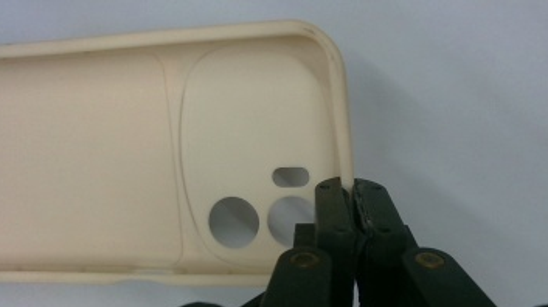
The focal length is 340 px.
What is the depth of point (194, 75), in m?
0.089
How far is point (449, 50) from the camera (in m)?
0.144
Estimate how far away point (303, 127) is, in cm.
9.0
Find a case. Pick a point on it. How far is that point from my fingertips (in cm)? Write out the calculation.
Where the fingertips would meet: pixel (345, 205), depth ≈ 11.2 cm
Case: pixel (169, 132), depth ≈ 9.3 cm
Forward = object depth − fingertip depth = 9.3 − 11.2 = -1.9 cm
Right of the fingertips ≈ -5.0 cm
Down from the fingertips ≈ -2.1 cm
Straight-line distance = √(forward² + right² + down²) = √((-1.9)² + (-5.0)² + (-2.1)²) = 5.7 cm
